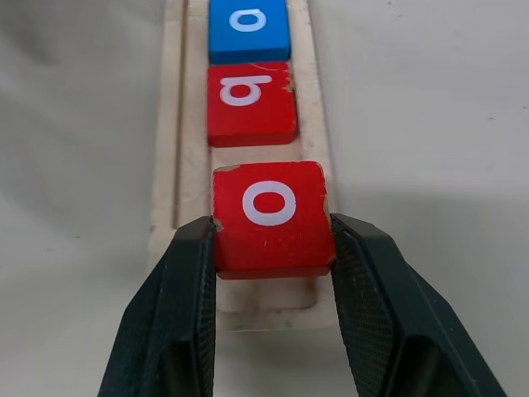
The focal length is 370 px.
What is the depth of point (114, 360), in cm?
5.8
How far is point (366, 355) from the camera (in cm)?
7.0
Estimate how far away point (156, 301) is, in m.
0.066
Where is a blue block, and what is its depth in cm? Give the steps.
Location: (250, 31)
Edges: (210, 29), (288, 25)
Size in pixels = √((288 - 210)² + (29 - 25)²) = 78 px
Actual size ≈ 3.0 cm
Depth = focal length · actual size / size in pixels = 370 · 3.0 / 78 = 14.2 cm
